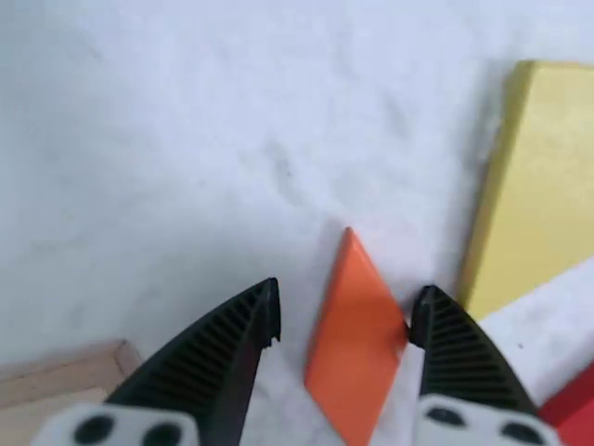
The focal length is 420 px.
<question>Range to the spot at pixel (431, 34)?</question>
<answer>9.3 centimetres.</answer>
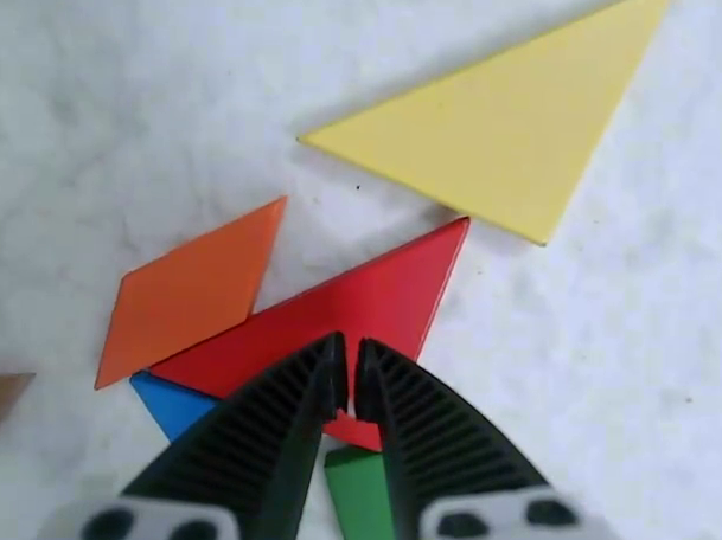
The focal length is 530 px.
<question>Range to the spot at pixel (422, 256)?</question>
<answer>14.0 centimetres.</answer>
